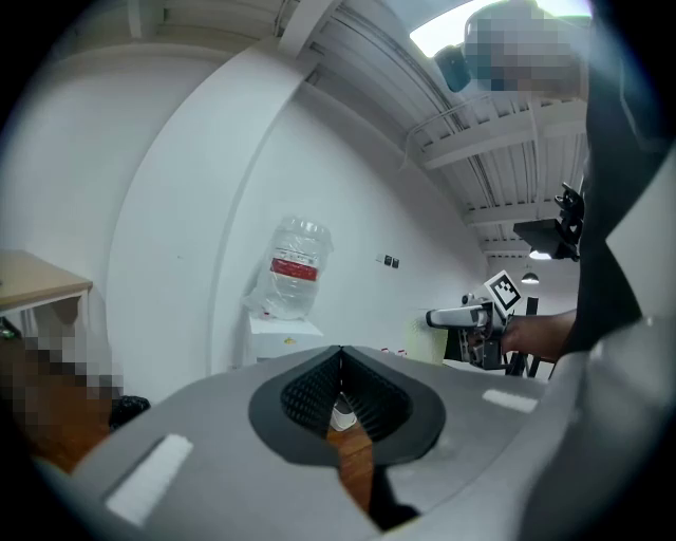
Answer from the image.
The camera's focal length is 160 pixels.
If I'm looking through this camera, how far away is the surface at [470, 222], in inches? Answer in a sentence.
The camera is separated from the surface at [470, 222] by 107.7in.
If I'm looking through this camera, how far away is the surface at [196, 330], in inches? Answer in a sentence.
The camera is separated from the surface at [196, 330] by 21.0in.
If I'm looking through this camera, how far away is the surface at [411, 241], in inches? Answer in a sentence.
The camera is separated from the surface at [411, 241] by 68.4in.
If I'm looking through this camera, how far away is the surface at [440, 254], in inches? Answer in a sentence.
The camera is separated from the surface at [440, 254] by 84.3in.
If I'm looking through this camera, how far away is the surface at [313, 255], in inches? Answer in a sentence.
The camera is separated from the surface at [313, 255] by 26.4in.
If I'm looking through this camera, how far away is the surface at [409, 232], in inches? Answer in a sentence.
The camera is separated from the surface at [409, 232] by 67.6in.
